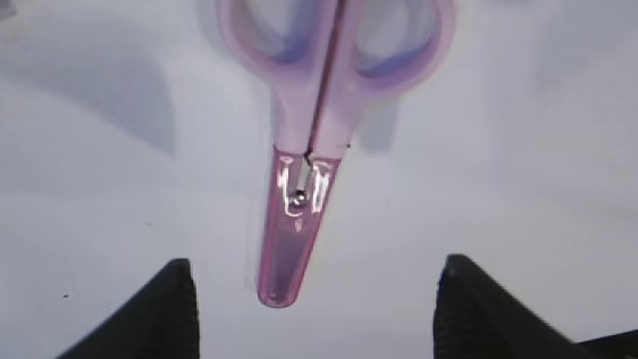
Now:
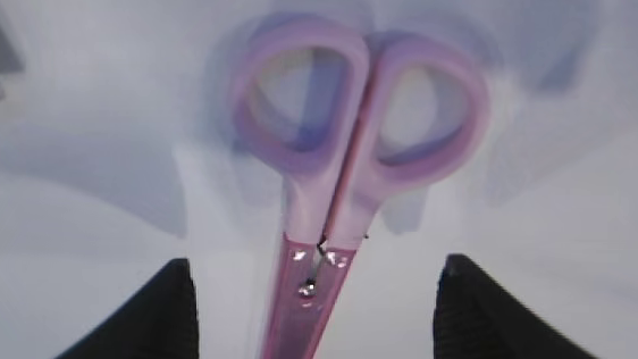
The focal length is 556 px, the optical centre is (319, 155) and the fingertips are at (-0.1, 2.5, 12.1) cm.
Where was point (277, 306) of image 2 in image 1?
[270, 216]
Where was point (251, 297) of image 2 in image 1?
[247, 210]
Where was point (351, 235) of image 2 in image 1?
[334, 143]
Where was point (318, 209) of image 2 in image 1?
[303, 120]
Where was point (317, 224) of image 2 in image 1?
[303, 134]
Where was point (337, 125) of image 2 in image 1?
[316, 36]
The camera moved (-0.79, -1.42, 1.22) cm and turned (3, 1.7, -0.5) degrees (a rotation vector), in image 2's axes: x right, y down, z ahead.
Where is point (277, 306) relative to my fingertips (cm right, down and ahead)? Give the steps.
Match in image 1: (270, 216)
Lens distortion: small
Without the rotation = (270, 216) rotated by (-3, -1.7, 0.5) degrees = (252, 245)
Disparity in y = 245 − 306 = -61 px
Pixels from centre = 245 − 155 = 90 px
Depth = (focal length × move down − pixels from centre × move ahead) / disparity = (556 × (-1.42) − 90 × 1.22) / (-61) = (-789.52 − 109.8) / (-61) = -899.32 / (-61) = 14.7 cm
Right of the camera = (x − centre x) × depth / focal length = (277 − 319) × 14.7 / 556 = -1.1 cm
Down from the camera = (y − centre y) × depth / focal length = (306 − 155) × 14.7 / 556 = 4.0 cm
Offset = (right, down, depth) − fingertips = (-1.1, 4.0, 14.7) − (-0.1, 2.5, 12.1) = (-1.0, 1.5, 2.6) cm
If I closed now, would that point be between the fingertips? no
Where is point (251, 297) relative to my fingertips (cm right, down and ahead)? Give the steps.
Match in image 1: (247, 210)
Lens distortion: small
Without the rotation = (247, 210) rotated by (-3, -1.7, 0.5) degrees = (229, 239)
Disparity in y = 239 − 297 = -58 px
Pixels from centre = 239 − 155 = 84 px
Depth = (focal length × move down − pixels from centre × move ahead) / disparity = (556 × (-1.42) − 84 × 1.22) / (-58) = (-789.52 − 102.48) / (-58) = -892 / (-58) = 15.4 cm
Right of the camera = (x − centre x) × depth / focal length = (251 − 319) × 15.4 / 556 = -1.9 cm
Down from the camera = (y − centre y) × depth / focal length = (297 − 155) × 15.4 / 556 = 3.9 cm
Offset = (right, down, depth) − fingertips = (-1.9, 3.9, 15.4) − (-0.1, 2.5, 12.1) = (-1.8, 1.4, 3.3) cm
If I closed now, would that point be between the fingertips? no
